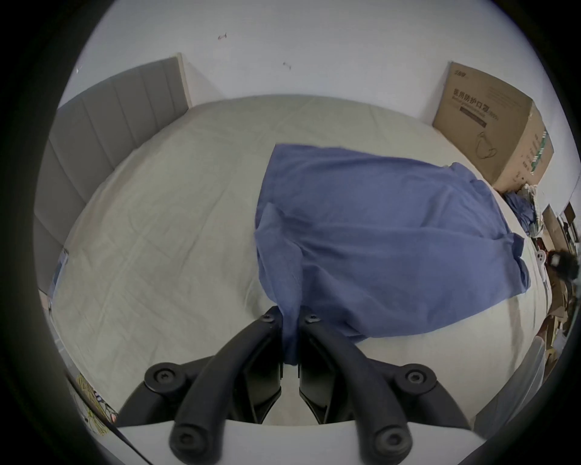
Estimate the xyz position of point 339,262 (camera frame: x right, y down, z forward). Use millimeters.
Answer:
(53, 32, 182)

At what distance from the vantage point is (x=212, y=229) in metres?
0.210

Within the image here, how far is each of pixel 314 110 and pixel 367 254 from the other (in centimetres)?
57.5

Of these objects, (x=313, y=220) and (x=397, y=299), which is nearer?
(x=397, y=299)

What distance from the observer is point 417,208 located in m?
0.231

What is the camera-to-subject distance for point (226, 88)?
2.284 feet

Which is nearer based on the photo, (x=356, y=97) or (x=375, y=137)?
(x=375, y=137)

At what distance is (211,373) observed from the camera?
4.4 cm

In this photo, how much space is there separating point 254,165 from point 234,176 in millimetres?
43

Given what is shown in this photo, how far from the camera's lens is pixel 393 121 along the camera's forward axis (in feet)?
1.762

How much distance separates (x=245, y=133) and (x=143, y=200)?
28.7 centimetres

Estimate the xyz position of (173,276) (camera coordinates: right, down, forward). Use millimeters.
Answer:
(-141, 52, 171)

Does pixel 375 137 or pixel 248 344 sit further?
pixel 375 137

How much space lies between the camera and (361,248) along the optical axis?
190 mm

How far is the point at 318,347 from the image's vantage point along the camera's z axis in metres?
0.066

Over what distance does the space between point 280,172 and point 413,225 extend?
0.225 metres

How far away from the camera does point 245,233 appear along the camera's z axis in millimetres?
207

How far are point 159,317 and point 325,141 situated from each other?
0.436m

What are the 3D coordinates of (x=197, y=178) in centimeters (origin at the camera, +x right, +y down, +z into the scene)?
(-17.3, -10.2, 27.7)

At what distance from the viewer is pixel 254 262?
0.186 metres

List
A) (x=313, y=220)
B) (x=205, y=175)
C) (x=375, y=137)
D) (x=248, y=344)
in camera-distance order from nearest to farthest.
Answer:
(x=248, y=344)
(x=313, y=220)
(x=205, y=175)
(x=375, y=137)

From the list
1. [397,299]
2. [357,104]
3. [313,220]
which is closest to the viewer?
[397,299]

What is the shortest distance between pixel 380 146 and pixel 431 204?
0.683 ft
